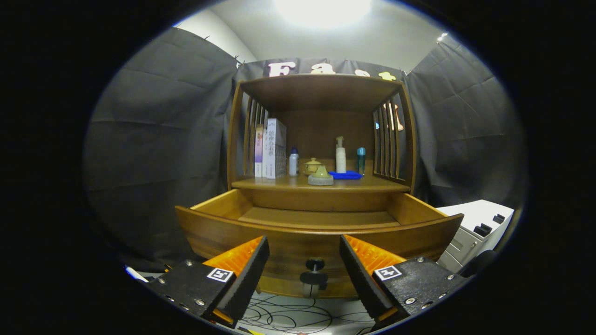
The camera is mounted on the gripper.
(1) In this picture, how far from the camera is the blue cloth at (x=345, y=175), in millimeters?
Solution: 558mm.
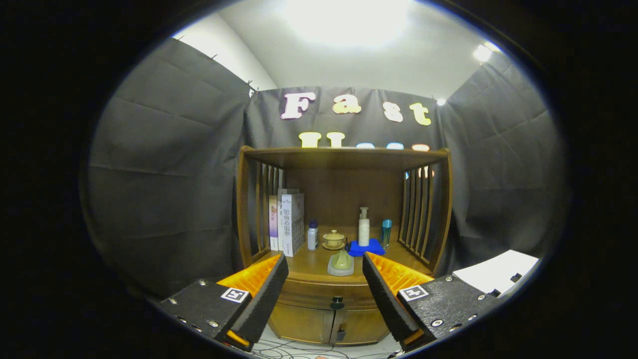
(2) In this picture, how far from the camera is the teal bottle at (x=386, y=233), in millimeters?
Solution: 581mm.
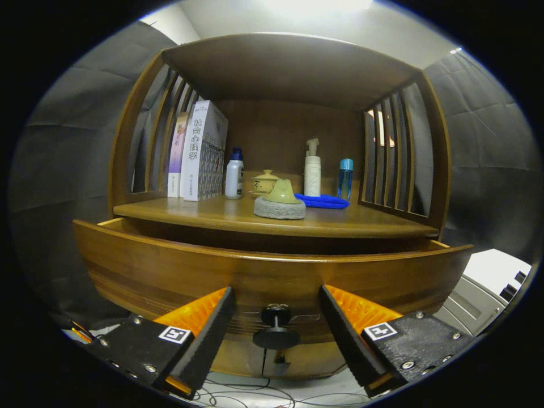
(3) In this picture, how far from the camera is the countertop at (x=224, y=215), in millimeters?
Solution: 248mm.
